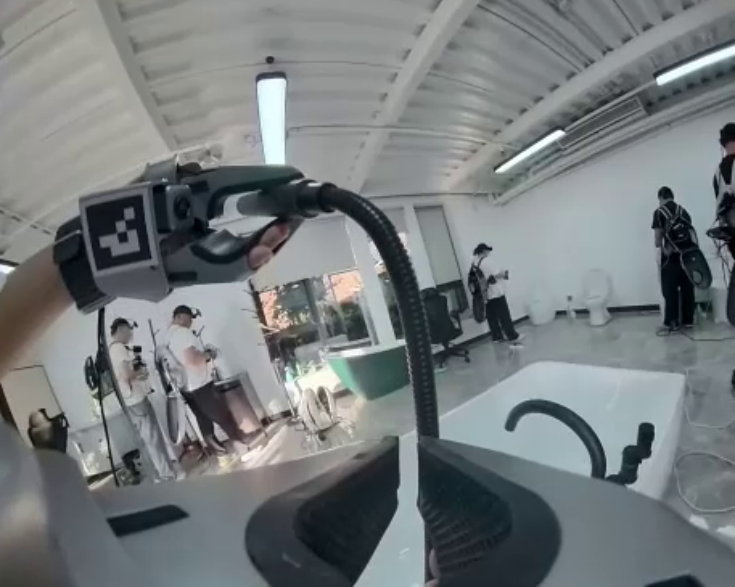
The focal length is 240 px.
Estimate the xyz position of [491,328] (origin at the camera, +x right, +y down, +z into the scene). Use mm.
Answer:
(1894, 523, 3396)

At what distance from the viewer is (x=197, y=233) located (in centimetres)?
21.0

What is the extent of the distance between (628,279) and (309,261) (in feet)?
15.60

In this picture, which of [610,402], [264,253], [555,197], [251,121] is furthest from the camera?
[555,197]

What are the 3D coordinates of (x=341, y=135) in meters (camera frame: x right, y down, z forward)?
(-0.303, -1.648, 2.379)

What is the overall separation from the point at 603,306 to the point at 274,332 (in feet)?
15.51

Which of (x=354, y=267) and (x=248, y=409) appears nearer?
(x=248, y=409)

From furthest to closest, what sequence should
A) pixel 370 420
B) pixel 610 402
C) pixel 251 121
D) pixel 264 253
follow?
pixel 370 420
pixel 251 121
pixel 610 402
pixel 264 253

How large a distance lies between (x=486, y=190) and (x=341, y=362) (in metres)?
3.97

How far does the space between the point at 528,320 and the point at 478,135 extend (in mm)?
3338

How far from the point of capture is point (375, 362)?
2779 millimetres

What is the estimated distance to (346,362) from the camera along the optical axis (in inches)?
106.37

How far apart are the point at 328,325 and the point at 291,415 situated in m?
1.35

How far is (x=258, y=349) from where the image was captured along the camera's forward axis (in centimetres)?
298.4

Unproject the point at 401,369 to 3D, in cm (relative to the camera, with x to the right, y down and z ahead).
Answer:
(40.7, 93.6, 289.1)

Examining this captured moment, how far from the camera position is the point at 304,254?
3523mm

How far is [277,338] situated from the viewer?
3.35 metres

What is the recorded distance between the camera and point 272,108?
1431mm

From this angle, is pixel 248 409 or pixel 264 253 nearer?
pixel 264 253

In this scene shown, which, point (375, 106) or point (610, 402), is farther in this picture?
point (375, 106)

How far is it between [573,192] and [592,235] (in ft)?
2.54

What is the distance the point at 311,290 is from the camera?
11.570 ft

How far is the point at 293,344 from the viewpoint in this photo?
3405 mm
